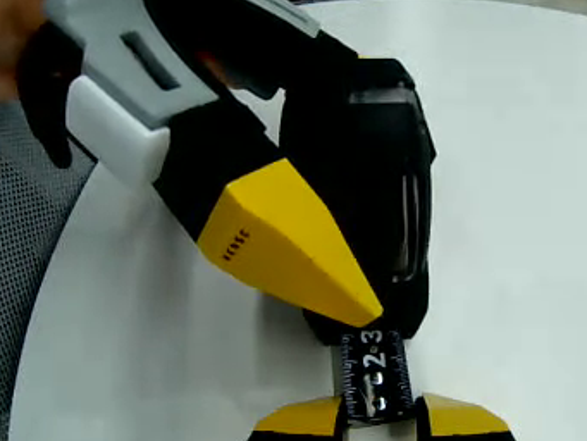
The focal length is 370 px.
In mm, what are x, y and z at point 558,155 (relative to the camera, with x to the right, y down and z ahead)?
(157, -41, 175)

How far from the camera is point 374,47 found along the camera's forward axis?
0.292 m

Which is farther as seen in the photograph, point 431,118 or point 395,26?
point 395,26

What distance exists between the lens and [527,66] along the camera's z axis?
24.4 centimetres

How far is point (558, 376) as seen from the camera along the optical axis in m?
0.104

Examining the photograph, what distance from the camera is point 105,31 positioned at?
8.6 centimetres

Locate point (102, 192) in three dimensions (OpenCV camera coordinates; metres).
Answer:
(-0.137, -0.020, 0.234)

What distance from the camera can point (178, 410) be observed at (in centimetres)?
13.1

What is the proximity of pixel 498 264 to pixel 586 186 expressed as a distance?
3.30 inches

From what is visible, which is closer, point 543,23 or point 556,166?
point 556,166

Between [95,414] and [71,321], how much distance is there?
56 mm

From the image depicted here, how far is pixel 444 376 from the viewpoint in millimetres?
118

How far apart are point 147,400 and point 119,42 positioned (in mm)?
135

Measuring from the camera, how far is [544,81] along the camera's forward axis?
22.7cm

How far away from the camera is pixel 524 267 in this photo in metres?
0.137

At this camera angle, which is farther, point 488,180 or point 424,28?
point 424,28

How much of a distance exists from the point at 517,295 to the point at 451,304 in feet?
0.098

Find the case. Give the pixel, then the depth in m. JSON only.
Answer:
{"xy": [367, 200], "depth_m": 0.095}
